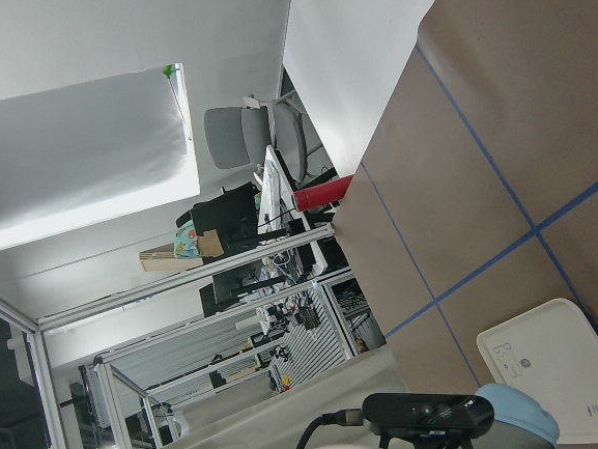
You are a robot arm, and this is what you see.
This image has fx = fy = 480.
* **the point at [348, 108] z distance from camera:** 1.437m
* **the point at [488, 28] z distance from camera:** 0.705m
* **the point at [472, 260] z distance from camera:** 0.919m
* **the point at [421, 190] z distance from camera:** 1.013m
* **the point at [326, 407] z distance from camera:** 1.872m
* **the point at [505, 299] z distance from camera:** 0.863m
